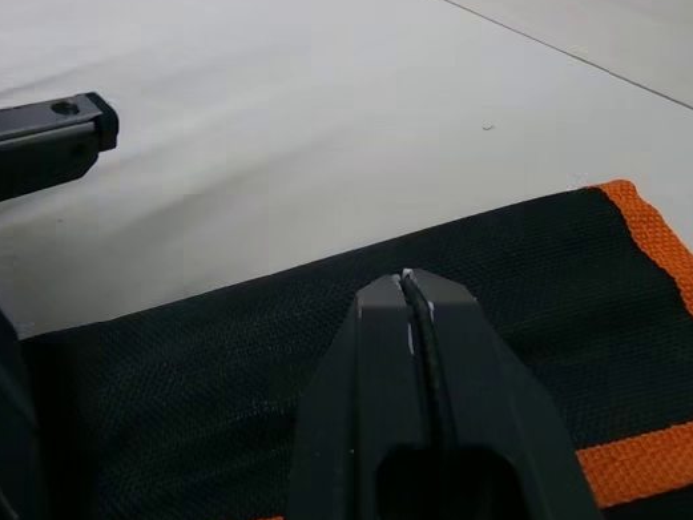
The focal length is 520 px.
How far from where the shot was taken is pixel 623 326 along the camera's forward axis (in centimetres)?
11.0

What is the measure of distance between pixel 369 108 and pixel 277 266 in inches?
3.22

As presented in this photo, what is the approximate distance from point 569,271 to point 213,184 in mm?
113

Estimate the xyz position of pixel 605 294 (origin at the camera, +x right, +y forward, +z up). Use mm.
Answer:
(58, 115, -8)

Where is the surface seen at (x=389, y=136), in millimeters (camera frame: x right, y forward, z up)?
(15, 180, 43)

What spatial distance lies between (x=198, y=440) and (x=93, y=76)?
0.643 feet

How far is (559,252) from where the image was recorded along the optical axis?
0.405ft

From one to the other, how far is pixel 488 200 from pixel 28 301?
131 mm

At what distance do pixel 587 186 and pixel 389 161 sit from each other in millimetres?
61

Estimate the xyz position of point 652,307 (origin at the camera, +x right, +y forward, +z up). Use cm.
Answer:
(6.7, 11.2, -1.0)

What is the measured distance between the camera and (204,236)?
0.511 ft

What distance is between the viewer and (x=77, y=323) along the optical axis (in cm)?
13.5

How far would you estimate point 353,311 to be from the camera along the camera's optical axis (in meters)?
0.078

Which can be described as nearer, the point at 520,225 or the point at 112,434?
the point at 112,434

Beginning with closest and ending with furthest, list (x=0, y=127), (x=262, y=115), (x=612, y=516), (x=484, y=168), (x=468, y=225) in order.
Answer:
(x=612, y=516)
(x=0, y=127)
(x=468, y=225)
(x=484, y=168)
(x=262, y=115)

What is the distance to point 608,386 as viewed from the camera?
0.335 ft

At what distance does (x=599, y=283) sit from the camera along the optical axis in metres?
0.117

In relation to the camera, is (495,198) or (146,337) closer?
(146,337)

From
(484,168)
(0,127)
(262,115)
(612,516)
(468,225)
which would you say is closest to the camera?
(612,516)

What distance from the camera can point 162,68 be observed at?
23.2cm

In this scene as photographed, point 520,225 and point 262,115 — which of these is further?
point 262,115

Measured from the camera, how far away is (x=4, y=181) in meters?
0.112
